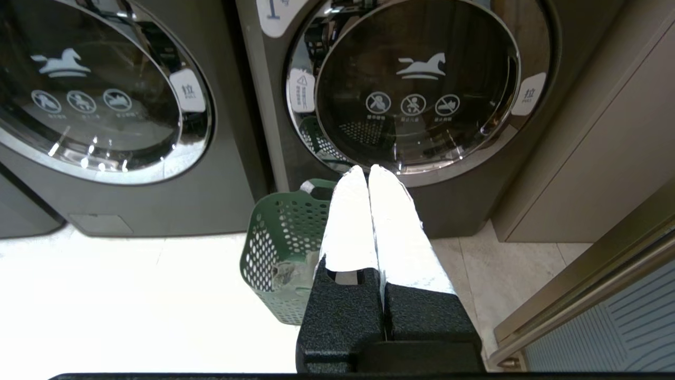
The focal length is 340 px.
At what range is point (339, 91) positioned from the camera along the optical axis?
72.4 centimetres

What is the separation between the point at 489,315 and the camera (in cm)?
104.7

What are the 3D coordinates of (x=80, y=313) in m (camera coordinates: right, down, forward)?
(-0.783, 0.371, 1.026)

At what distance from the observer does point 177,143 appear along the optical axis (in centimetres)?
85.0

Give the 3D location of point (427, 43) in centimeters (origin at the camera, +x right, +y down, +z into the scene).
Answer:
(16.5, -27.9, 65.0)

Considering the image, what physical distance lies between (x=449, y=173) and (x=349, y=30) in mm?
459

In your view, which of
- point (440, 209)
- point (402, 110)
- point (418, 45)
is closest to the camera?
point (418, 45)

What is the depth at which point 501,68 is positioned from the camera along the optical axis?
694mm

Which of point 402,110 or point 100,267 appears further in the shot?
point 100,267

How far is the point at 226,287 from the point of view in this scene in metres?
1.080

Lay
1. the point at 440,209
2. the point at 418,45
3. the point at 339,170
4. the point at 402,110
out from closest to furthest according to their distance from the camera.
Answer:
the point at 418,45 → the point at 402,110 → the point at 339,170 → the point at 440,209

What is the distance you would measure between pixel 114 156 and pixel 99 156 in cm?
3.6

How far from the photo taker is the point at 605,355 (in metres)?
0.606

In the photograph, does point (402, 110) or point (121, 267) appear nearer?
point (402, 110)

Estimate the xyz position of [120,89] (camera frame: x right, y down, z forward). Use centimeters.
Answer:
(-47.2, -21.7, 73.4)

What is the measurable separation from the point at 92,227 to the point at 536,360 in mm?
1356

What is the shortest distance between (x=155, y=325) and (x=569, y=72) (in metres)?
1.241

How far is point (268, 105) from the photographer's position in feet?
2.526

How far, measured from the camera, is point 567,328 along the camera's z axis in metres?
0.703

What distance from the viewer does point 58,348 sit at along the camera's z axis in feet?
3.175

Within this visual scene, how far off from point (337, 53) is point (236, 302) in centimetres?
78.7

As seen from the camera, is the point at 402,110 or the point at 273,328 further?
the point at 273,328

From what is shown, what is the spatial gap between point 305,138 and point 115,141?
1.550 feet
